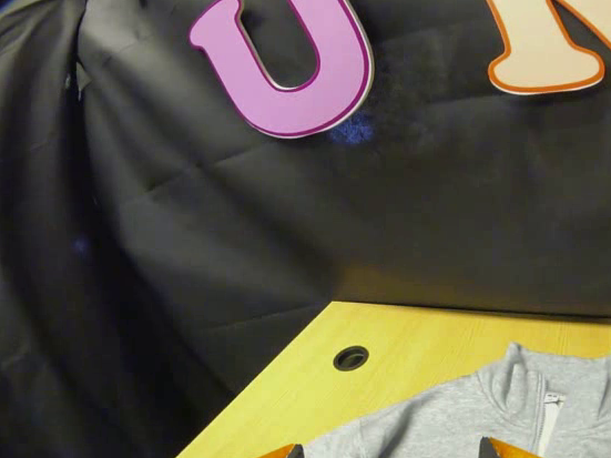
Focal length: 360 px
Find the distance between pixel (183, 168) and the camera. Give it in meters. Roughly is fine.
It's roughly 0.62 m from the lens.
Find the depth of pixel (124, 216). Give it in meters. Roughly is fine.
Roughly 0.72 m.
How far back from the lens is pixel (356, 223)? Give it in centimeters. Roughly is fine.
Depth: 52 cm.
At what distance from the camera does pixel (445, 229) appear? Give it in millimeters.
Estimated at 438 mm.
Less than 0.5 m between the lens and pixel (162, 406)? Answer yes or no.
no
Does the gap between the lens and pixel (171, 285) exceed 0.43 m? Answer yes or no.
yes
